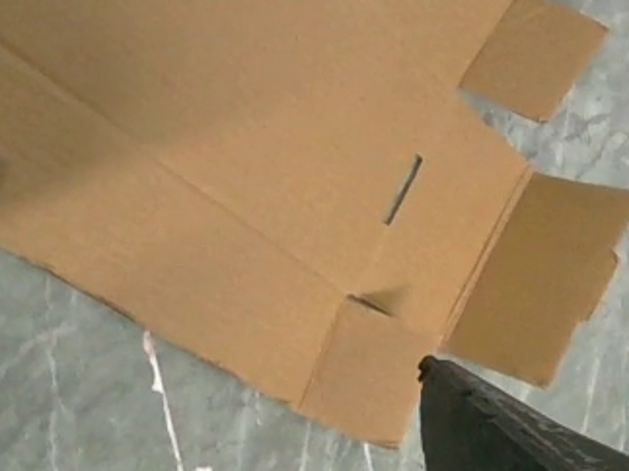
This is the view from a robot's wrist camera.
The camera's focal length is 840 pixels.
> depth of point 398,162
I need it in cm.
Roughly 32.4 cm from the viewpoint.
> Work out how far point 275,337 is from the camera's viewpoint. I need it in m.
It's 0.297 m away.
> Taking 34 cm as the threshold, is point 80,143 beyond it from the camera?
nope
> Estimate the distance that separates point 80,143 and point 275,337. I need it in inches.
Estimated: 3.9 in.
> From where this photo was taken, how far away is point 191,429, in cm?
Roughly 28.1 cm.
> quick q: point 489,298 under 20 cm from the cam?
nope
